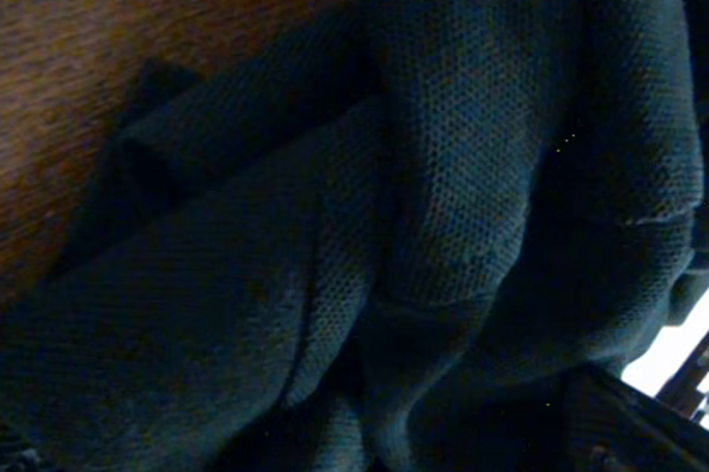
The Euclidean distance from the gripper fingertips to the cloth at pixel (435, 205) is 44 mm.
